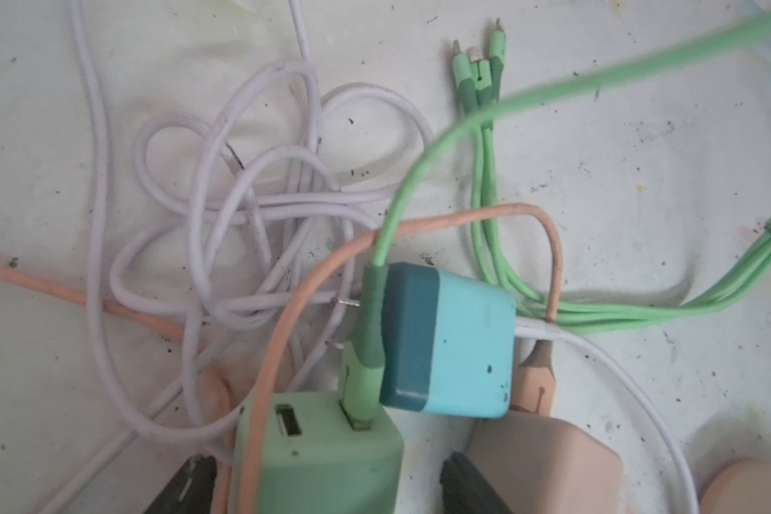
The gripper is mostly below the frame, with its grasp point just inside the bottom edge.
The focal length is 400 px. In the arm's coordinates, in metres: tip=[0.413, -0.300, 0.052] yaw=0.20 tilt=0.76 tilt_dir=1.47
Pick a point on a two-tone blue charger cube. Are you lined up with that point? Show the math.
Two-tone blue charger cube: at (451, 342)
Where the gripper would land if it went straight down: (294, 450)
Error right in the image ≈ 0.043 m
Error up in the image ≈ 0.032 m
Image right, in the arm's axes = (cos(yaw), sin(yaw)) = (cos(0.20), sin(0.20)) = (0.980, 0.199)
Image up, in the arm's axes = (-sin(yaw), cos(yaw)) = (-0.199, 0.980)
Move = error right × image right + error up × image up = 0.043 × (0.980, 0.199) + 0.032 × (-0.199, 0.980) = (0.036, 0.040) m
Target = tip + move = (0.413, -0.300) + (0.036, 0.040) = (0.449, -0.260) m
Distance to move = √(0.036² + 0.040²) = 0.054 m
Lined up (within 0.02 m)? 0.054 ≥ 0.02, so no
